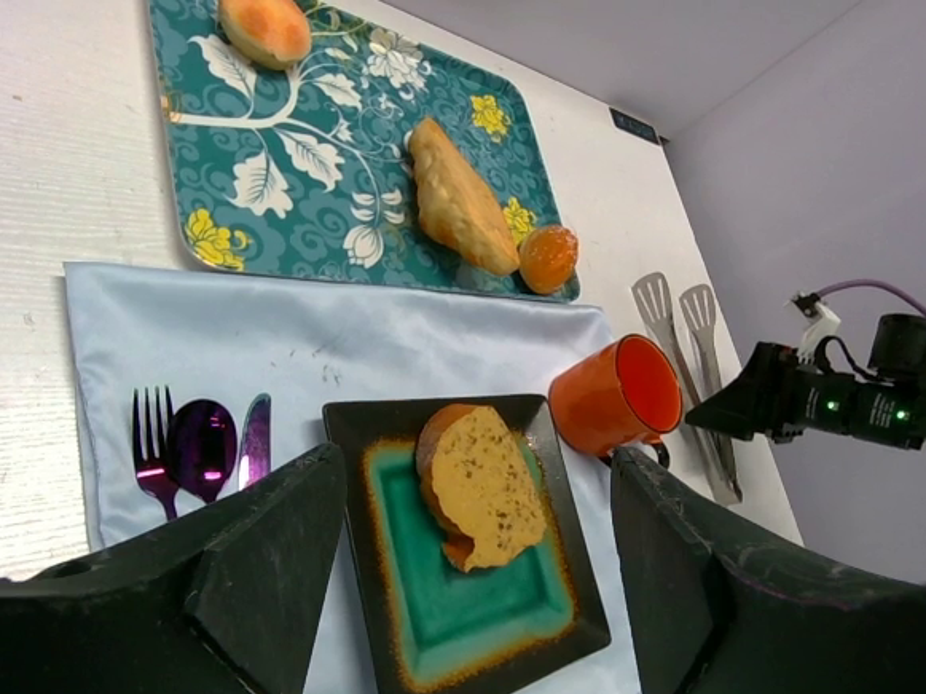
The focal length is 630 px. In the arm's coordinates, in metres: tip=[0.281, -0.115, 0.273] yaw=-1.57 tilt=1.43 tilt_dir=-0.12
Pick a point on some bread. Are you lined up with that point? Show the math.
Bread: at (480, 493)
Where the gripper would land if lowered vertically: (172, 601)
Offset right in the image ≈ 0.172 m
Offset up in the image ≈ 0.089 m
Image right, in the arm's axes = (cos(yaw), sin(yaw)) = (cos(-1.57), sin(-1.57)) = (0.001, -1.000)
Image up, in the arm's axes = (-sin(yaw), cos(yaw)) = (1.000, 0.001)
Move = offset right * image right + offset up * image up = 0.172 * (0.001, -1.000) + 0.089 * (1.000, 0.001) = (0.089, -0.172) m
Goal = tip + move = (0.281, -0.115) + (0.089, -0.172) = (0.370, -0.287) m
Distance to move = sqrt(0.089^2 + (-0.172)^2) = 0.194 m
Lined up (within 0.02 m)? 0.194 >= 0.02, so no
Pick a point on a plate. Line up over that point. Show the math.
Plate: at (458, 638)
Where the gripper would land if lowered vertically: (172, 601)
Offset right in the image ≈ 0.179 m
Offset up in the image ≈ -0.003 m
Image right, in the arm's axes = (cos(yaw), sin(yaw)) = (cos(-1.57), sin(-1.57)) = (0.001, -1.000)
Image up, in the arm's axes = (-sin(yaw), cos(yaw)) = (1.000, 0.001)
Move = offset right * image right + offset up * image up = 0.179 * (0.001, -1.000) + (-0.003) * (1.000, 0.001) = (-0.003, -0.179) m
Goal = tip + move = (0.281, -0.115) + (-0.003, -0.179) = (0.278, -0.294) m
Distance to move = sqrt((-0.003)^2 + (-0.179)^2) = 0.179 m
Lined up before moving (within 0.02 m)? 0.179 >= 0.02, so no
